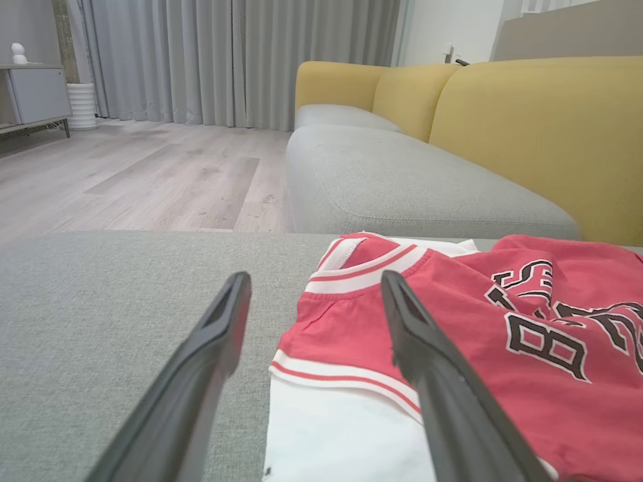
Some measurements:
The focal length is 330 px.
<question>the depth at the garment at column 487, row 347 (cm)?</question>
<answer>Roughly 20.3 centimetres</answer>
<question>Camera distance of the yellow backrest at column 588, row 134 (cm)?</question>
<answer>Roughly 75.0 centimetres</answer>
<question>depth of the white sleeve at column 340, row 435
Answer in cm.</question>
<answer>Roughly 16.7 centimetres</answer>
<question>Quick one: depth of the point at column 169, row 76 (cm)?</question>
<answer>Roughly 324.9 centimetres</answer>
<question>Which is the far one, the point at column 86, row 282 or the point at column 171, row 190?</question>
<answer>The point at column 171, row 190</answer>
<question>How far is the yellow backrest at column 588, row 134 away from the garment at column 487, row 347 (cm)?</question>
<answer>Roughly 80.8 centimetres</answer>
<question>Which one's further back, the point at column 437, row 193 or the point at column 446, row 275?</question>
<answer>The point at column 437, row 193</answer>
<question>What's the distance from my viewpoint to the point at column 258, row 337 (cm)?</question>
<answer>Roughly 23.0 centimetres</answer>
